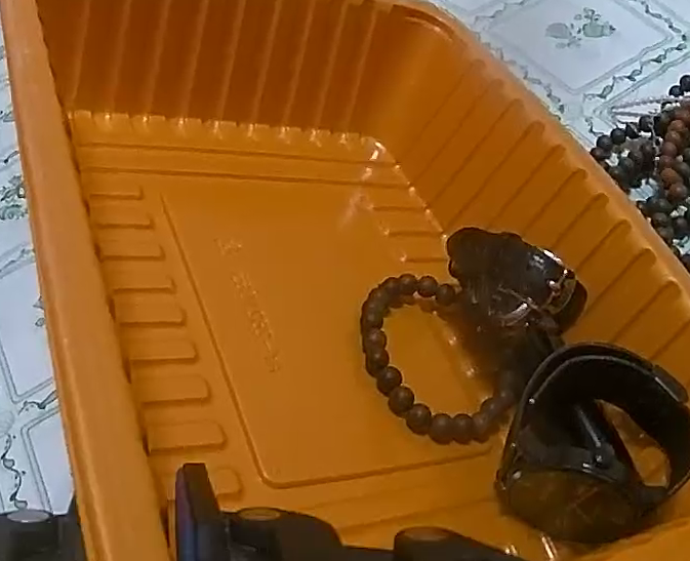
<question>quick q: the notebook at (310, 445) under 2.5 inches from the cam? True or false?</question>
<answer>no notebook in view</answer>
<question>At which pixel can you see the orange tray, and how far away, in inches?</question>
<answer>(55, 179), 6.0 inches</answer>
